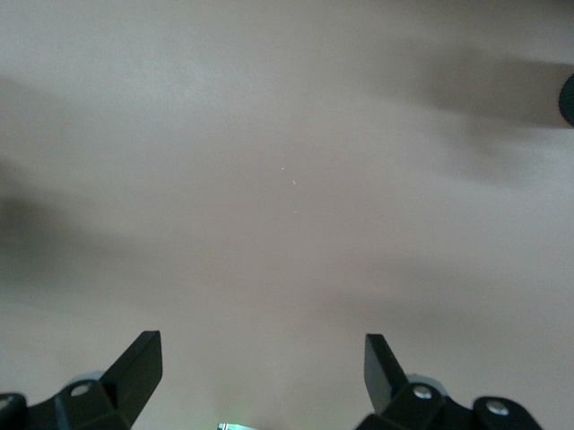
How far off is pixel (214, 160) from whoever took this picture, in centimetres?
roughly 58.7 centimetres

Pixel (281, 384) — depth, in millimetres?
roughly 664 millimetres

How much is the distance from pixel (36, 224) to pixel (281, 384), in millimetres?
roughly 541 millimetres

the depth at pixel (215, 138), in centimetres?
roughly 58.0 centimetres

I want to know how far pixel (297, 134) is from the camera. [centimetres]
roughly 57.4 centimetres

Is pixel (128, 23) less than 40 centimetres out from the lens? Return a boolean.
false

